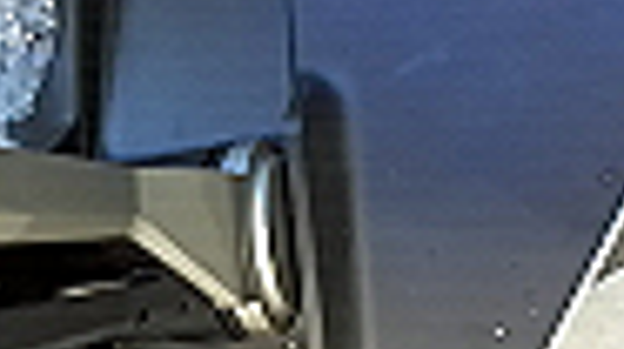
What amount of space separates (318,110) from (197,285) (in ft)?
0.520

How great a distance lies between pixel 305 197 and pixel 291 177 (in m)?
0.015

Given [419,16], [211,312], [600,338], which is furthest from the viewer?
[600,338]

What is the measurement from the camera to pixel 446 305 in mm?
378

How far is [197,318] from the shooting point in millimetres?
344

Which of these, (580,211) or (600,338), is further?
(600,338)

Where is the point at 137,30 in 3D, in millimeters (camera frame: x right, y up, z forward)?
(-147, 122, 504)

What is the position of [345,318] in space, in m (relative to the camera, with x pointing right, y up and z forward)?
(0.021, -0.092, 0.387)

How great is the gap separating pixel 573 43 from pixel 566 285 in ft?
0.479

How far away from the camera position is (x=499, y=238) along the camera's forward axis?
379mm

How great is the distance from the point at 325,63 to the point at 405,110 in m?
0.064

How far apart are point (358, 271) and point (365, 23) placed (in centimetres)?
16.7

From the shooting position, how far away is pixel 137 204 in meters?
0.272

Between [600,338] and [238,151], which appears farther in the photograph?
[600,338]

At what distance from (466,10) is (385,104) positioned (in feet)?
0.256

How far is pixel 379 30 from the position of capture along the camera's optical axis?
418mm

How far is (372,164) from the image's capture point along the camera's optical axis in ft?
1.317

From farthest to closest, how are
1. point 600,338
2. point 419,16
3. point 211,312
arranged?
1. point 600,338
2. point 419,16
3. point 211,312

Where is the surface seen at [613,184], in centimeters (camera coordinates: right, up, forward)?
(17.2, -0.6, 37.0)

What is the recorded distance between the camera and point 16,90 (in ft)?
1.545

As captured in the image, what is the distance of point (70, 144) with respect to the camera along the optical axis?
1.587 ft

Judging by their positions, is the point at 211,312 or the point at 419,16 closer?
the point at 211,312

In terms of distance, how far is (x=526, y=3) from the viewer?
40.0 centimetres
